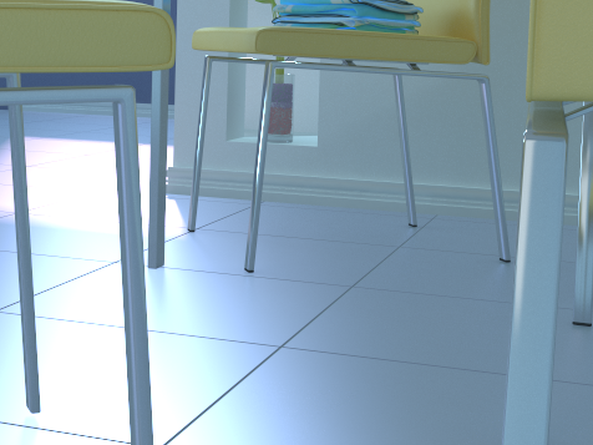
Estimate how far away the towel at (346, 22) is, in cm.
192.3
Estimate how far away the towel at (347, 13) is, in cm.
192.5
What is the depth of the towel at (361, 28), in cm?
192.9
